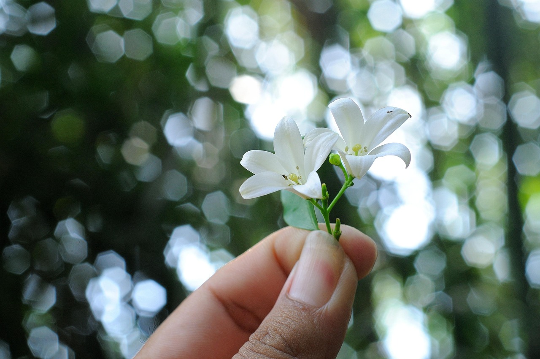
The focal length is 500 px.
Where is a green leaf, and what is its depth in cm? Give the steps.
Pixel: (298, 211)
Opposite edges: (281, 191), (315, 229)
Span in pixels = √((315 − 281)² + (229 − 191)²) = 51 px
Actual span ≈ 1.5 cm
Distance from the camera = focal length × actual span ÷ span in pixels = 500 × 1.5 ÷ 51 = 14.7 cm
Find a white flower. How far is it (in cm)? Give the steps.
Pixel: (364, 135)
Opposite edges: (310, 131), (408, 148)
Span in pixels = √((408 − 310)² + (148 − 131)²) = 99 px
Actual span ≈ 2.5 cm
Distance from the camera = focal length × actual span ÷ span in pixels = 500 × 2.5 ÷ 99 = 12.6 cm
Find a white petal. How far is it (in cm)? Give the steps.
Pixel: (289, 145)
Opposite edges: (283, 117), (295, 173)
Span in pixels = √((295 − 283)² + (173 − 117)²) = 57 px
Actual span ≈ 1.5 cm
Distance from the camera = focal length × actual span ÷ span in pixels = 500 × 1.5 ÷ 57 = 13.2 cm
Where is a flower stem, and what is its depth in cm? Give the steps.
Pixel: (329, 208)
Opposite edges: (328, 232), (341, 165)
Span in pixels = √((341 − 328)² + (232 − 165)²) = 68 px
Actual span ≈ 1.8 cm
Distance from the camera = focal length × actual span ÷ span in pixels = 500 × 1.8 ÷ 68 = 13.2 cm
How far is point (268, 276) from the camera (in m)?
0.178
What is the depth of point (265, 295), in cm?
17.9
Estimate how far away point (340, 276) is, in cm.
13.4
